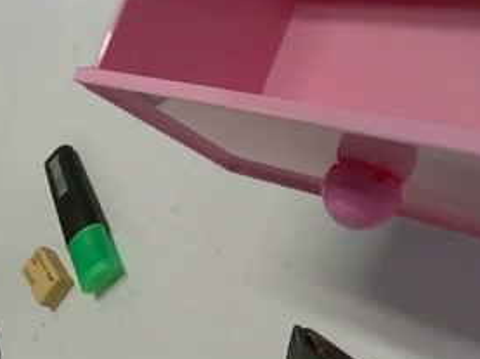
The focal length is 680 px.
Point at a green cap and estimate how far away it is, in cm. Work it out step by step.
Pixel: (94, 254)
Edge pixels: (83, 229), (107, 289)
Span in the image = √((107 - 83)² + (289 - 229)²) = 65 px
True span ≈ 3.7 cm
Distance = focal length × true span / span in the image = 680 × 3.7 / 65 = 38.7 cm
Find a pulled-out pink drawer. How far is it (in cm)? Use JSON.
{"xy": [465, 37], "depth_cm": 19.5}
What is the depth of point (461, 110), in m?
0.19
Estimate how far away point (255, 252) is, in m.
0.33
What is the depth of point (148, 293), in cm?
36.9
